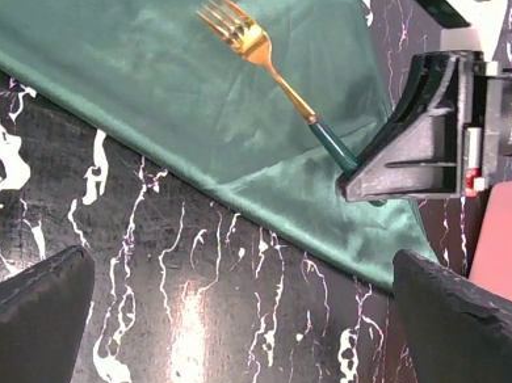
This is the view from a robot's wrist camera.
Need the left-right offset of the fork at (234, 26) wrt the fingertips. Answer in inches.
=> 0.5 in to the left
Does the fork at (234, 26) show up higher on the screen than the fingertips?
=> yes
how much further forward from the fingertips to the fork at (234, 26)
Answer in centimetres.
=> 23.8 cm
